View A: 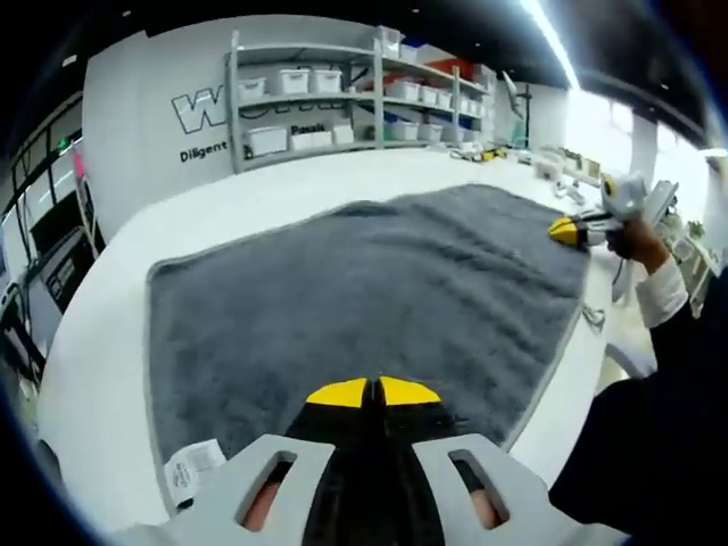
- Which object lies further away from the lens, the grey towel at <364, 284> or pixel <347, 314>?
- the grey towel at <364, 284>
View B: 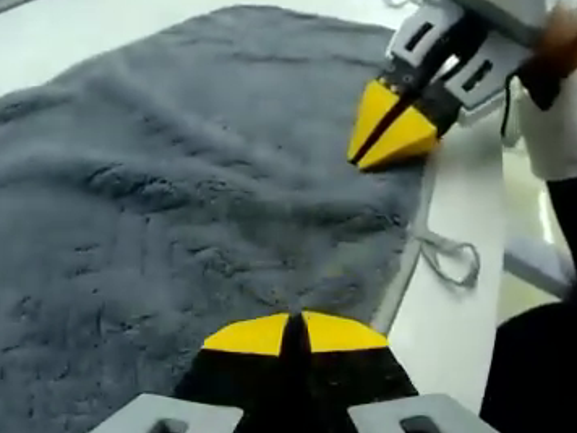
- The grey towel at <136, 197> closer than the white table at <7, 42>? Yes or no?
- yes
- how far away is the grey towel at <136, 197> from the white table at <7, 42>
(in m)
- 0.520 metres
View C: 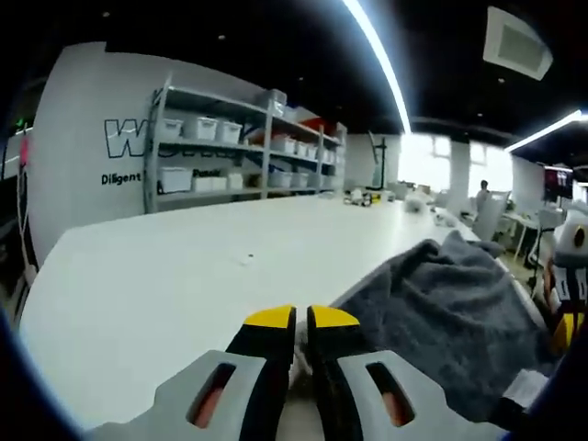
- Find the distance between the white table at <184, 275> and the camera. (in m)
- 0.260 metres
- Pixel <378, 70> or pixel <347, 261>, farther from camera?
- pixel <378, 70>
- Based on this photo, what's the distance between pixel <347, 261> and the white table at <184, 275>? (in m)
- 0.292 metres
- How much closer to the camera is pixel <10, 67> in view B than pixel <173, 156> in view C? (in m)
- 1.719 metres
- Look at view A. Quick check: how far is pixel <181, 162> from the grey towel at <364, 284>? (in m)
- 2.651 metres
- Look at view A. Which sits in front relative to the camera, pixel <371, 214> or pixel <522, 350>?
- pixel <522, 350>
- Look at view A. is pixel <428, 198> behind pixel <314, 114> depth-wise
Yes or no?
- no
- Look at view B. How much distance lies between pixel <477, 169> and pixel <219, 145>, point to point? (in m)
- 0.171 metres
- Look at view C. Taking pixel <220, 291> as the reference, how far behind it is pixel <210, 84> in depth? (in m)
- 1.888 metres
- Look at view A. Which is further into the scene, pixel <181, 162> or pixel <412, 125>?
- pixel <412, 125>
